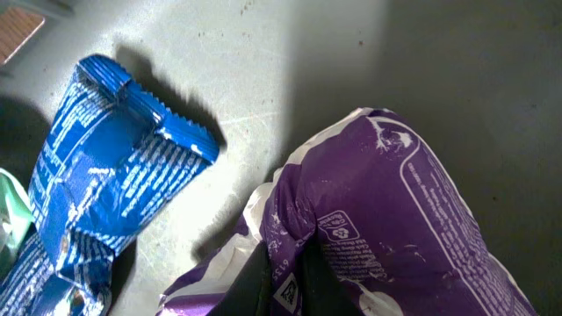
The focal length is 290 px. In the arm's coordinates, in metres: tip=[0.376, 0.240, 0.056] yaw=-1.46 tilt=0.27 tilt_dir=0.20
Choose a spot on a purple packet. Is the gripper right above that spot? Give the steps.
Purple packet: pixel (362, 191)
Where the gripper would land: (280, 259)
Gap right in the image ≈ 0.020 m
Gap up in the image ≈ 0.029 m
Image right, in the arm's axes = (cos(yaw), sin(yaw)) = (cos(-1.46), sin(-1.46)) = (0.111, -0.994)
Image up, in the arm's axes = (-sin(yaw), cos(yaw)) = (0.994, 0.111)
Move = gap right * image right + gap up * image up = 0.020 * (0.111, -0.994) + 0.029 * (0.994, 0.111) = (0.031, -0.017) m
Target = tip + move = (0.376, 0.240) + (0.031, -0.017) = (0.407, 0.223) m
Distance to move = sqrt(0.031^2 + (-0.017)^2) = 0.035 m
Lined up (within 0.02 m)? 0.035 >= 0.02, so no
